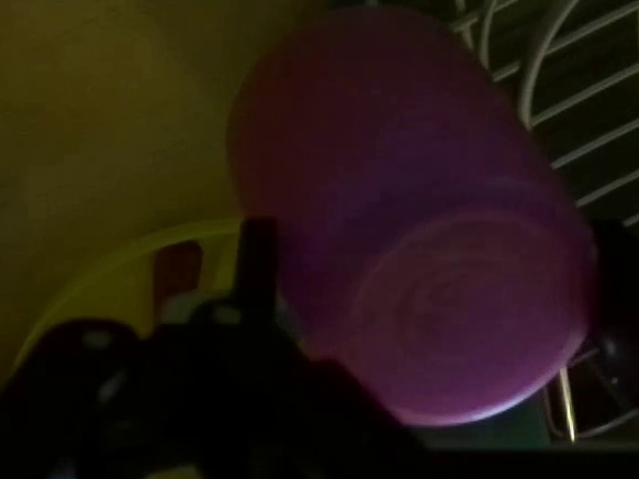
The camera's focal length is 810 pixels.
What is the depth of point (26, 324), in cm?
36.9
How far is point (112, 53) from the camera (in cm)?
30.5
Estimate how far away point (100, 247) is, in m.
0.356
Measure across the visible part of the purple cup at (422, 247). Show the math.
True size ≈ 9.2 cm
Endpoints: (291, 36), (518, 402)
Size in pixels = √((518 - 291)² + (402 - 36)²) = 431 px
